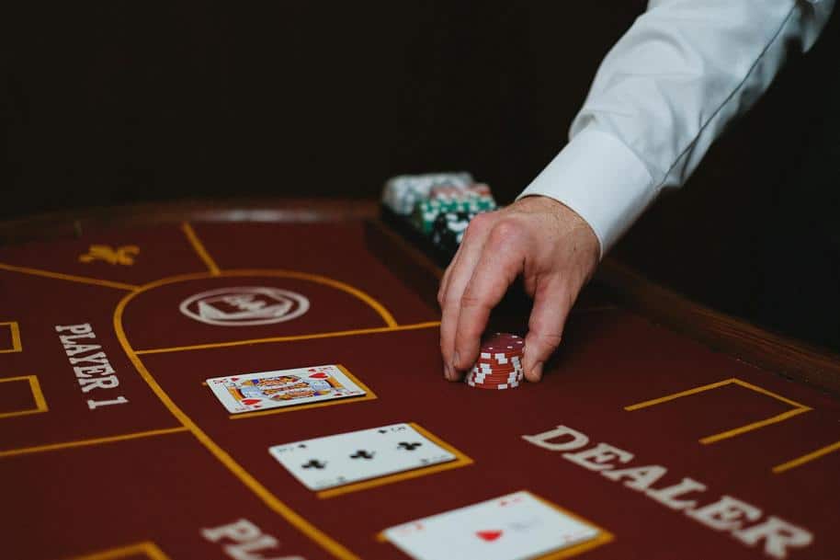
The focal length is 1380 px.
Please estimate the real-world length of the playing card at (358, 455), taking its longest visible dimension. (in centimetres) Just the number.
8.7

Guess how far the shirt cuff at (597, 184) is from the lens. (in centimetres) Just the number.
81.7

